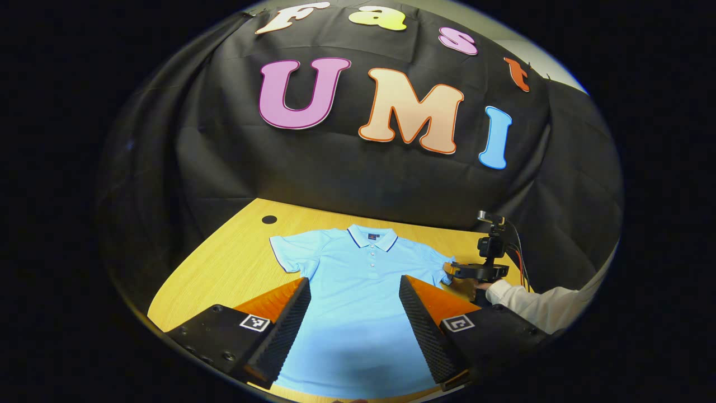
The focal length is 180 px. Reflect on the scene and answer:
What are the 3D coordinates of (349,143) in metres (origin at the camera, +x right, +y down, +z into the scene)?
(-0.026, -0.224, 0.530)

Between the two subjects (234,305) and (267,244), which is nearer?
(234,305)

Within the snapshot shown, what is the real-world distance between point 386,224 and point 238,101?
77.8cm

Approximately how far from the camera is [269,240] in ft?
1.502

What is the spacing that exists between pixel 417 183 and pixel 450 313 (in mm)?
537

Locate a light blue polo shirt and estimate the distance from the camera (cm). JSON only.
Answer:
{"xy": [358, 302], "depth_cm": 32.2}

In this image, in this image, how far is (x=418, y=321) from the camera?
94mm

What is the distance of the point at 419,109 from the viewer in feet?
1.489

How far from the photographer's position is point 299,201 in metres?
0.654

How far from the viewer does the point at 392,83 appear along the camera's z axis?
41.9 cm

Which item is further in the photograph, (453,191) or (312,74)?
(453,191)

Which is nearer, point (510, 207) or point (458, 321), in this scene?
point (458, 321)

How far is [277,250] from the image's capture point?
431 millimetres

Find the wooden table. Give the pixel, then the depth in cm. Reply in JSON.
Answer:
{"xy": [223, 268], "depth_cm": 32.2}

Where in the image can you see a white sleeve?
[536,304]

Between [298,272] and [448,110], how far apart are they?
679mm

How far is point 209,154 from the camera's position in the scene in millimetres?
528

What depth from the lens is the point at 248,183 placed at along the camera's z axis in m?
0.625

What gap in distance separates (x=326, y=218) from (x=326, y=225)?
4.8 centimetres

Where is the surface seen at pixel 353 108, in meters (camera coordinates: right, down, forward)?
(-0.015, -0.335, 0.471)
